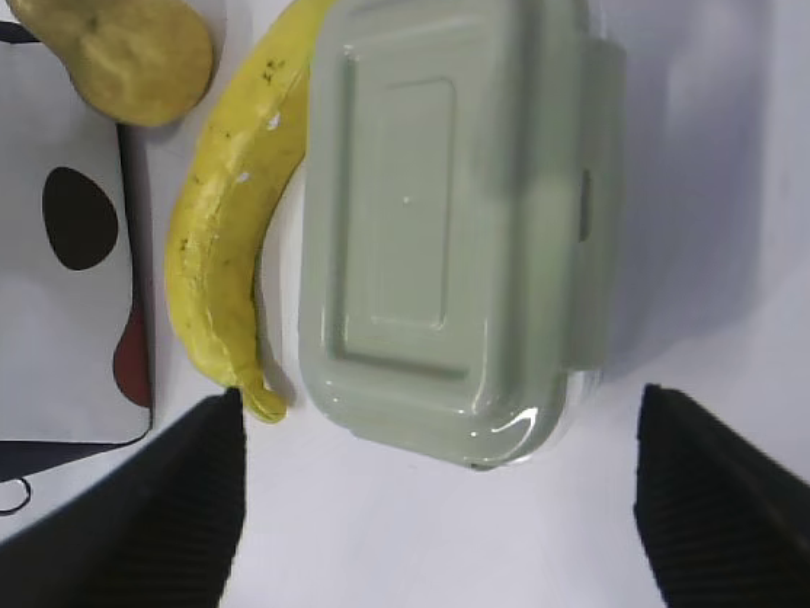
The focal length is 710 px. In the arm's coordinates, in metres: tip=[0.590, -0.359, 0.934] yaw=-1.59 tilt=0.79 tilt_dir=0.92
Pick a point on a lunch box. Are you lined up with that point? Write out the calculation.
Lunch box: pixel (448, 211)
Going straight down, the gripper lands at: (681, 370)
Offset right in the picture: about -0.043 m
Offset up in the picture: about 0.046 m
Picture right, in the arm's axes = (cos(yaw), sin(yaw)) = (cos(-1.59), sin(-1.59)) = (-0.019, -1.000)
Picture up, in the arm's axes = (-sin(yaw), cos(yaw)) = (1.000, -0.019)
Move = offset right * picture right + offset up * picture up = -0.043 * (-0.019, -1.000) + 0.046 * (1.000, -0.019) = (0.047, 0.042) m
Target = tip + move = (0.590, -0.359) + (0.047, 0.042) = (0.637, -0.317) m
Distance to move = sqrt(0.047^2 + 0.042^2) = 0.063 m
Lined up (within 0.02 m)? 0.063 >= 0.02, so no
